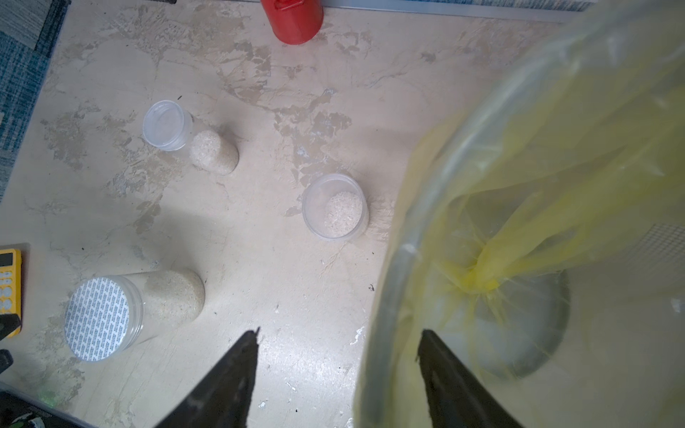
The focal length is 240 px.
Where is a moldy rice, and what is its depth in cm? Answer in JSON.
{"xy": [343, 214], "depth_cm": 24.5}
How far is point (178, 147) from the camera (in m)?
0.30
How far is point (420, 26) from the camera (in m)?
0.38
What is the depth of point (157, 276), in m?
0.32
